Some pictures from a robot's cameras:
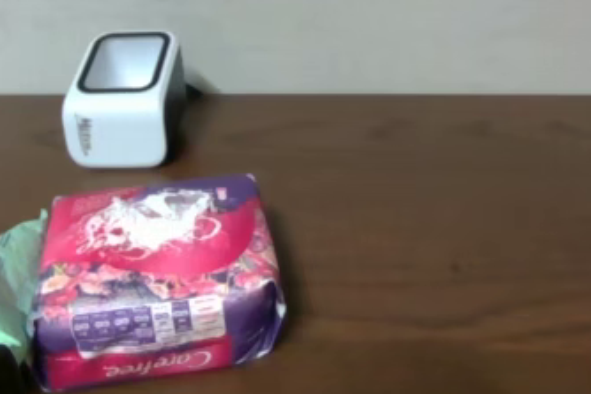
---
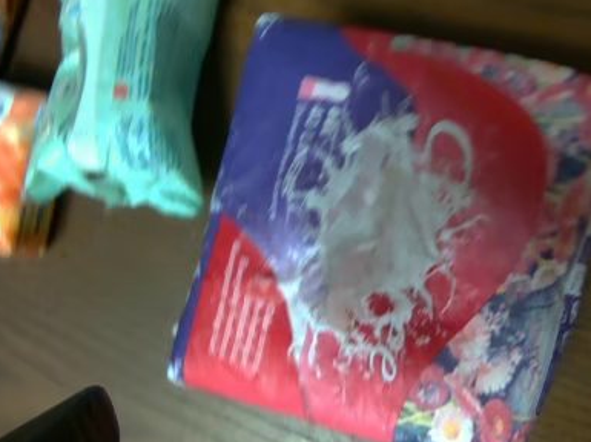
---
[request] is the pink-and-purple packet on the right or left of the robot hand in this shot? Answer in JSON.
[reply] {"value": "right"}
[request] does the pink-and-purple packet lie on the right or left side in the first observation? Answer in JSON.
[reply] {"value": "left"}
